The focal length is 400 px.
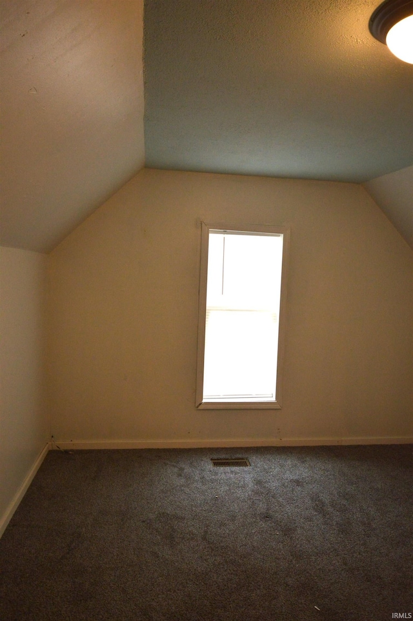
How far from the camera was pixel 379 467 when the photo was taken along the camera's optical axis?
132 inches

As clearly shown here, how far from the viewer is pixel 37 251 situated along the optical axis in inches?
117

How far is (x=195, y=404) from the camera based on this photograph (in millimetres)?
3576

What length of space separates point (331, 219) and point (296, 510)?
2.42m

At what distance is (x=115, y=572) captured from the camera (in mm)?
2068

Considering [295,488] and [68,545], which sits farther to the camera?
[295,488]

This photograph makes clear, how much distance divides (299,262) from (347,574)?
236cm

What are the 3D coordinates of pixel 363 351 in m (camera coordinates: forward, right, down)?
(3.76, 1.48, 0.38)

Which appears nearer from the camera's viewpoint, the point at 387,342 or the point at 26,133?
the point at 26,133

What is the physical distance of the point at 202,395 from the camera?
11.8 ft

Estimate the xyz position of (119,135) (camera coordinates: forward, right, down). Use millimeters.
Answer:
(2139, -468, -939)

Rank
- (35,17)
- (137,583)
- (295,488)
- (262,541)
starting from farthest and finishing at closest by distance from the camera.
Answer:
(295,488)
(262,541)
(137,583)
(35,17)

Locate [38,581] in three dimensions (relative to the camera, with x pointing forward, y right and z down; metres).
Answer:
(1.98, -0.83, 1.35)

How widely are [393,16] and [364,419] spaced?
3352mm

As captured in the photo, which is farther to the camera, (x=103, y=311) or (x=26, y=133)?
(x=103, y=311)

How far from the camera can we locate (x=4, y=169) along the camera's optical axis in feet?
4.95

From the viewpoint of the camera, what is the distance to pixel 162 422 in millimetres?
3561

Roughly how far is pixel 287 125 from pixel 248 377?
2.20 metres

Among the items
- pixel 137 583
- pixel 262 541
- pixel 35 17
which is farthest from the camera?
pixel 262 541

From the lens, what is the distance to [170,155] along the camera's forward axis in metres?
2.92

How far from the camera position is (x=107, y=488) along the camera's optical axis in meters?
2.86

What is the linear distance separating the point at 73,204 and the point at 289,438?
2.74 m

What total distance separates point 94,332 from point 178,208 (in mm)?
1281
